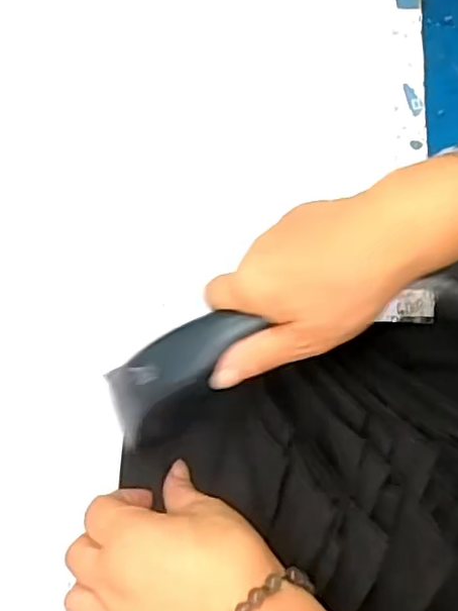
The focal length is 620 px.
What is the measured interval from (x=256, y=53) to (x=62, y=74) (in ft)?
0.633

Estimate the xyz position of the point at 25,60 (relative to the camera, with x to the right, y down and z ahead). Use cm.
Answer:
(-19.5, -24.1, 60.5)

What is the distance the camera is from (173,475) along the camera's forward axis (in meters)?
0.417

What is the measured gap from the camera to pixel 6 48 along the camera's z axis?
1.979 ft

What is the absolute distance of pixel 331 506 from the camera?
1.082 feet

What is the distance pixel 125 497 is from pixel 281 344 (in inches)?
5.76

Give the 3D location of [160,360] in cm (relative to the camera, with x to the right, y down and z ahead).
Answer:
(-3.8, 3.0, 37.0)

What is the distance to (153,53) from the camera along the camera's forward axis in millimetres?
612

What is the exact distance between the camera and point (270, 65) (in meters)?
0.600

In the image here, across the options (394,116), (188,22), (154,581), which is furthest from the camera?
(188,22)

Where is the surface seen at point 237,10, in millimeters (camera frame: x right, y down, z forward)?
(10, -297, 594)

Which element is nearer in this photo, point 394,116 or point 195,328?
point 195,328

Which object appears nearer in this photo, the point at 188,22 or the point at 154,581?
the point at 154,581

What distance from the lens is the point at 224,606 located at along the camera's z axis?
31.9 cm

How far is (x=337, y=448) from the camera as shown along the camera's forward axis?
1.099 feet

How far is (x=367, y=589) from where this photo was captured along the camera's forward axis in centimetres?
32.2

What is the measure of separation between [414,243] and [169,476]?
0.728 feet

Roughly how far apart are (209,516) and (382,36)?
0.442 m

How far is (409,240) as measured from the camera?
0.996ft

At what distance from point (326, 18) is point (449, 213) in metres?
0.369

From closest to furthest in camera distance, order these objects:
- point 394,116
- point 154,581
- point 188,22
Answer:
point 154,581 → point 394,116 → point 188,22

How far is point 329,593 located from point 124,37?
1.729 ft
